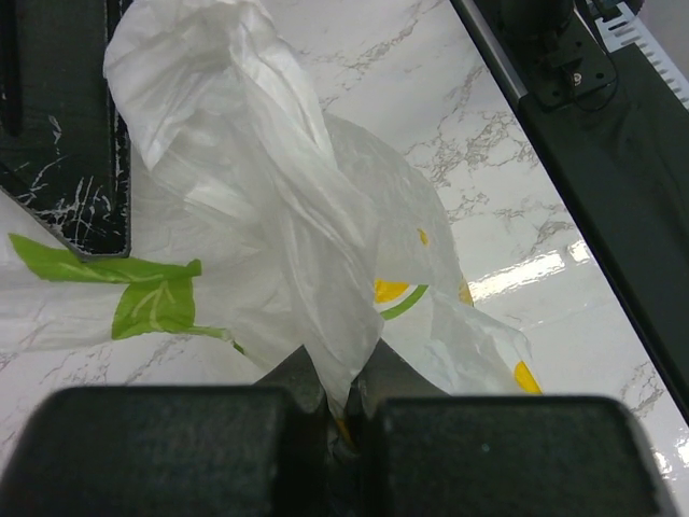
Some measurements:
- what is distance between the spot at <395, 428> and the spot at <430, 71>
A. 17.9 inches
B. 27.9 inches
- A. 17.9 inches
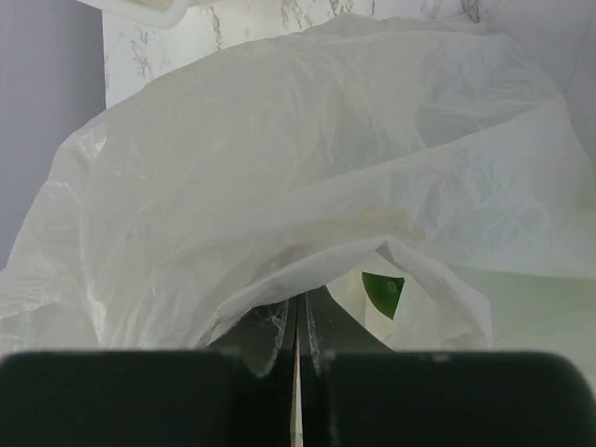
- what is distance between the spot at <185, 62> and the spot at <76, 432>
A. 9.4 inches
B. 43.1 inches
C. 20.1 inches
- C. 20.1 inches
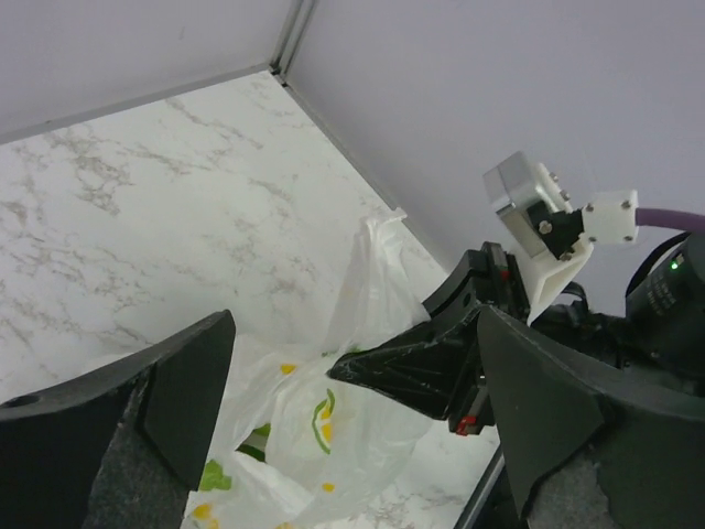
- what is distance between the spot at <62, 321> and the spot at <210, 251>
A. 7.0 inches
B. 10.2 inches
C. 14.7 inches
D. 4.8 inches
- A. 7.0 inches
